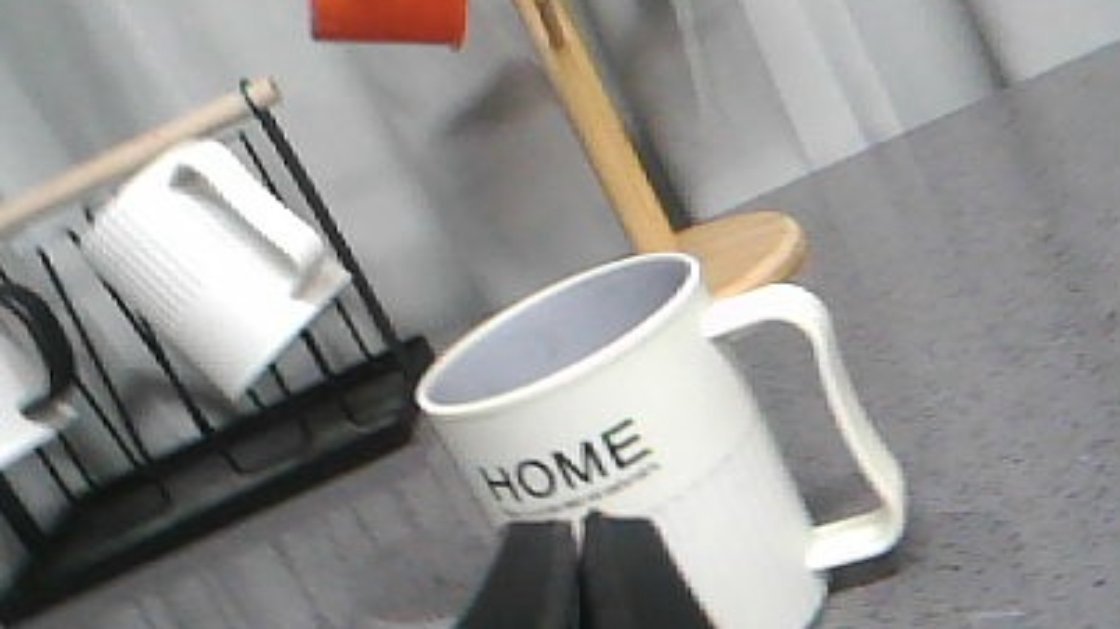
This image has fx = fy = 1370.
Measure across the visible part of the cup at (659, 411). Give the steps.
Physical size: about 11.6 cm
Endpoints: (542, 291), (826, 582)
Size in pixels = sqrt((826 - 542)^2 + (582 - 291)^2) = 407 px
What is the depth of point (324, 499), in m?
0.617
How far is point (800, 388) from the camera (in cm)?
50.7
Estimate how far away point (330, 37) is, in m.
0.636
